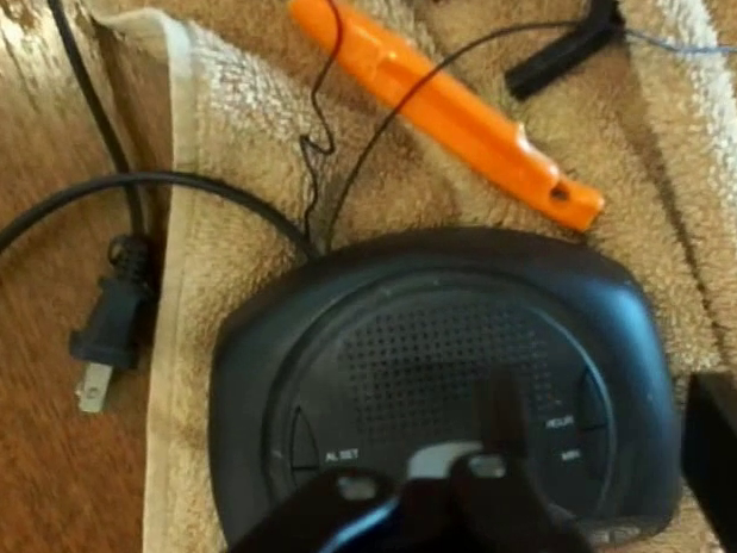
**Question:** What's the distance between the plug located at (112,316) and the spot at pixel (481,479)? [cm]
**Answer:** 17 centimeters

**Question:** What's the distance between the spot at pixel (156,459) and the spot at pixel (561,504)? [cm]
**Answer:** 13 centimeters

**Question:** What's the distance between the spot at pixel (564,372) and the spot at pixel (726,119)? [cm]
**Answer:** 9 centimeters

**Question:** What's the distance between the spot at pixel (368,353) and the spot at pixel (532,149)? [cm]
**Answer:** 7 centimeters

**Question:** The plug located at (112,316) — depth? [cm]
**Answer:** 27 centimeters

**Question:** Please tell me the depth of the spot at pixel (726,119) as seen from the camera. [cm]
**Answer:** 25 centimeters

